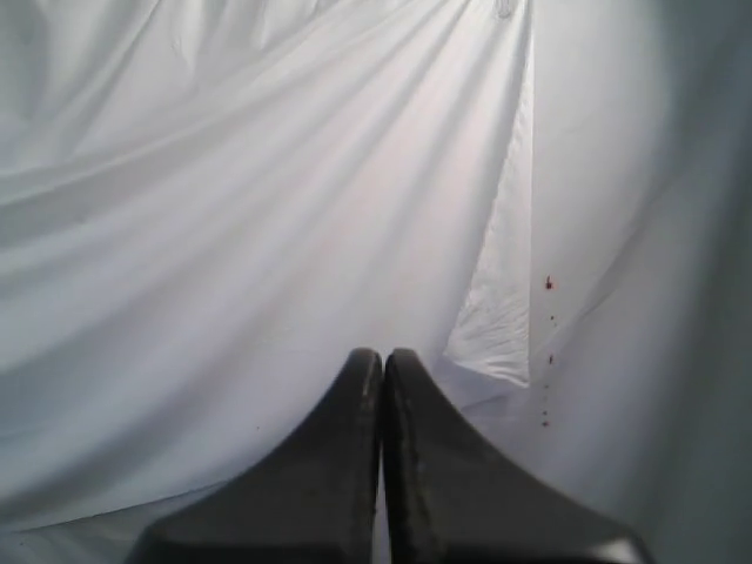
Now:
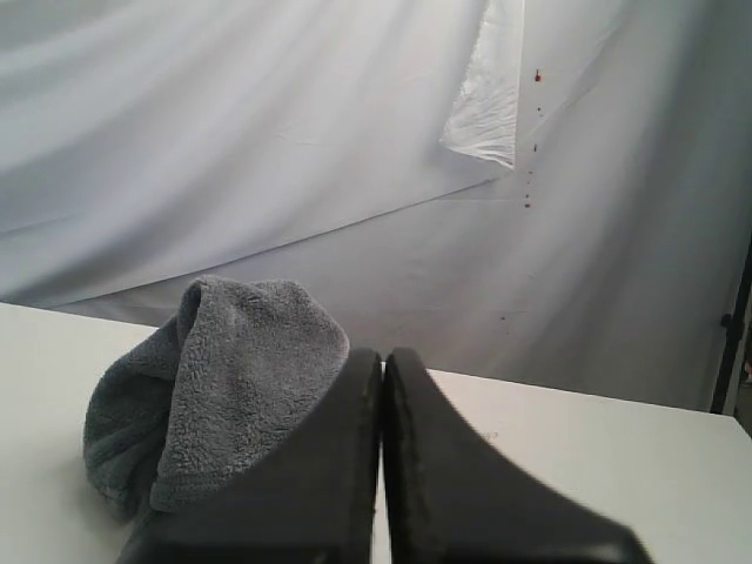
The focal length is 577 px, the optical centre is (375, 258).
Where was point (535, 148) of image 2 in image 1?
[550, 359]
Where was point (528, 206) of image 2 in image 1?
[546, 424]
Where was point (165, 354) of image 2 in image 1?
out of view
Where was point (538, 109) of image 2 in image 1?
[552, 318]
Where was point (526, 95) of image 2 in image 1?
[538, 304]
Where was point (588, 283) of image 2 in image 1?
[623, 518]
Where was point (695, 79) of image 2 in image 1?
[720, 290]
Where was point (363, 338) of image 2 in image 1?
out of view
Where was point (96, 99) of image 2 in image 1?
[72, 305]
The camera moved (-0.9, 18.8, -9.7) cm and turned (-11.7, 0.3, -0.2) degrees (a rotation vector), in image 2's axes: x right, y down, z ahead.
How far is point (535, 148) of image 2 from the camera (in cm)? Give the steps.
Same point in image 1: (550, 359)
Lens distortion: small
With the camera's turn undone = (550, 359) rotated by (11.7, -0.3, 0.2) degrees = (544, 241)
Disparity in y = 241 - 148 = 93 px
Pixels from centre = 241 - 258 = -17 px
Depth = (focal length * move down - pixels from centre * move ahead) / disparity = (577 * 18.8 - (-17) * (-9.7)) / 93 = (10847.6 - 164.9) / 93 = 10682.7 / 93 = 114.9 cm
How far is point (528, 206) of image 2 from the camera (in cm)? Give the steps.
Same point in image 1: (546, 424)
Lens distortion: small
With the camera's turn undone = (546, 424) rotated by (11.7, -0.3, 0.2) degrees = (536, 302)
Disparity in y = 302 - 206 = 96 px
Pixels from centre = 302 - 258 = 44 px
Depth = (focal length * move down - pixels from centre * move ahead) / disparity = (577 * 18.8 - 44 * (-9.7)) / 96 = (10847.6 - (-426.8)) / 96 = 11274.4 / 96 = 117.4 cm
